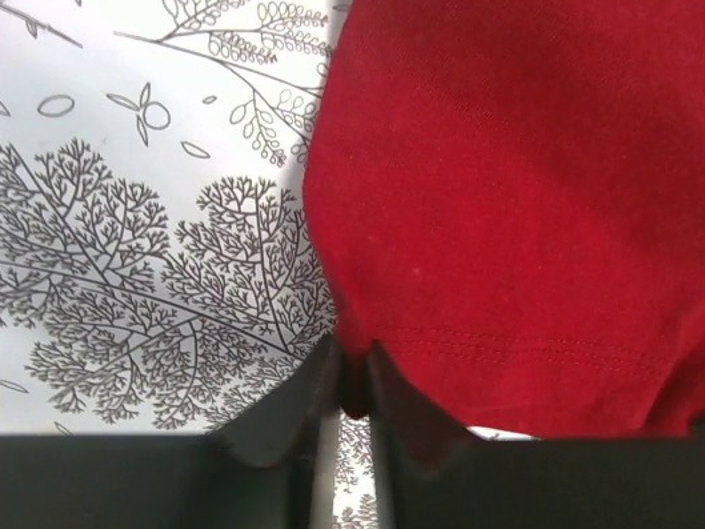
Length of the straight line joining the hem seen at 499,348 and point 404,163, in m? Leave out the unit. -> 0.066
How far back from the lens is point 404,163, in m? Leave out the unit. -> 0.131
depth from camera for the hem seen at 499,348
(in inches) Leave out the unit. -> 6.2
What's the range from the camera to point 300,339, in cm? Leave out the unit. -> 14.7
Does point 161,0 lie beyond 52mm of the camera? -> yes
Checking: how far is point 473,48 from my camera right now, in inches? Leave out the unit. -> 4.7
